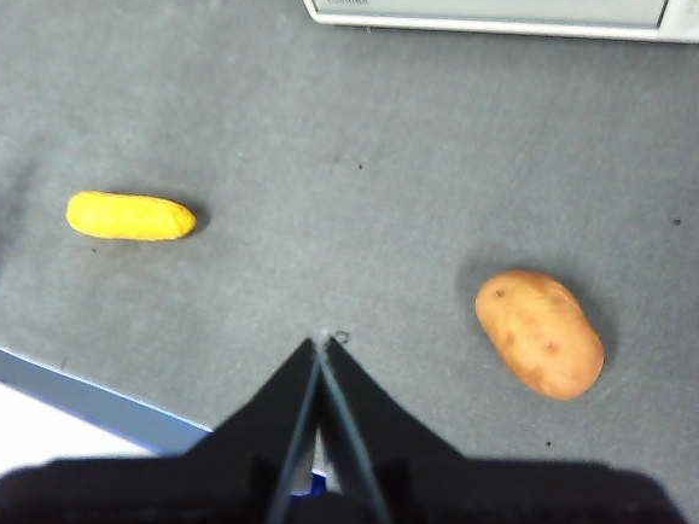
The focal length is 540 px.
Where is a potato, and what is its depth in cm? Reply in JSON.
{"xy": [531, 316], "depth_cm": 35.0}
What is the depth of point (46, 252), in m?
0.56
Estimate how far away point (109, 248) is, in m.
0.54
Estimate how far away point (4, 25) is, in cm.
70.9
